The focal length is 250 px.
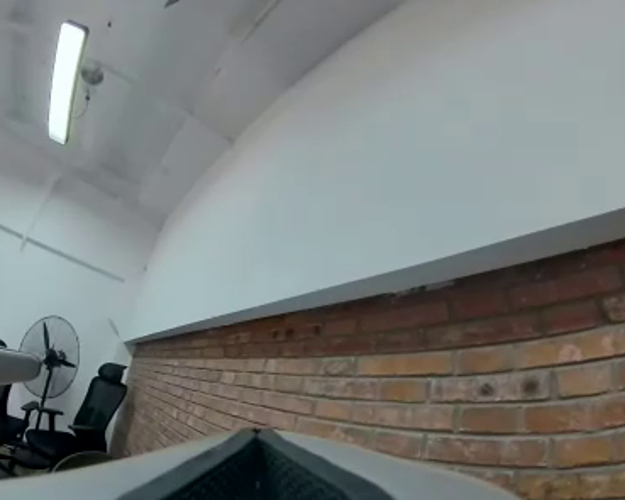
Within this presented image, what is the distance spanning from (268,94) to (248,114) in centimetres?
24.7

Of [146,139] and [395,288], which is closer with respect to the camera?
[395,288]

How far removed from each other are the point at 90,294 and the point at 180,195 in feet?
5.159

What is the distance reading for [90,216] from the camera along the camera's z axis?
2.468 m

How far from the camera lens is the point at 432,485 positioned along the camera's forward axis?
5.8 cm

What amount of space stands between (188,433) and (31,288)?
2556mm

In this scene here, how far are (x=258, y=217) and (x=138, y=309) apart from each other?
6.544ft

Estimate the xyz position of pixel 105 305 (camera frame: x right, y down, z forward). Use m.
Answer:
(-2.332, 0.552, 2.244)

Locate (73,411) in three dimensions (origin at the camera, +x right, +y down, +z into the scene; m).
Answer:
(-2.344, 1.529, 1.485)

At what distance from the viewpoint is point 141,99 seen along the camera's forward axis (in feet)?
5.857

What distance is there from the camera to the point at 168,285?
1.664 meters

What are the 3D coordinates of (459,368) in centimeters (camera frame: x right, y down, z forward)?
(31.3, 22.5, 46.9)

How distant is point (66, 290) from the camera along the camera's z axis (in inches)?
77.43

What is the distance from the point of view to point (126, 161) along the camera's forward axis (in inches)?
92.09

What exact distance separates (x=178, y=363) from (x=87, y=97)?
250.5 cm

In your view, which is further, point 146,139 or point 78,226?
point 78,226

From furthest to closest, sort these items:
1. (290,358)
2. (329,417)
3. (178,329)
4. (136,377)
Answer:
(136,377) → (178,329) → (290,358) → (329,417)

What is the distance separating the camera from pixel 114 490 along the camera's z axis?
0.120 feet

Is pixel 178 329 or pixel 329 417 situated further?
pixel 178 329

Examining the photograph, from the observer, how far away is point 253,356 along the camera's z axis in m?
0.894

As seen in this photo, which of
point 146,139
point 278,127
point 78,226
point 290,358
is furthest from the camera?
point 78,226

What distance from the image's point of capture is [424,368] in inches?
20.30

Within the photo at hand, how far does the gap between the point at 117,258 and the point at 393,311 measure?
320.9 centimetres
